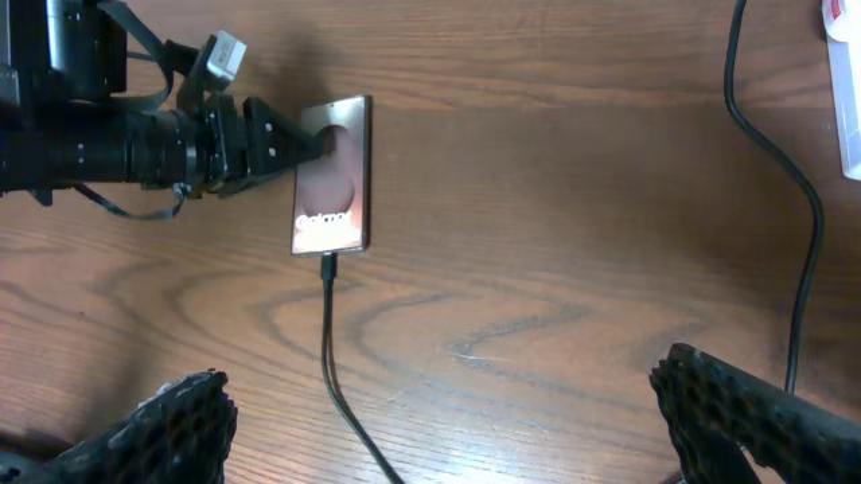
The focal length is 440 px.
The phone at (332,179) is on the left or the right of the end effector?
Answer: Left.
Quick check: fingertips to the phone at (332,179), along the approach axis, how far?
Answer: 33.9 cm.
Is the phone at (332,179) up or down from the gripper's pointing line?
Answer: Down.
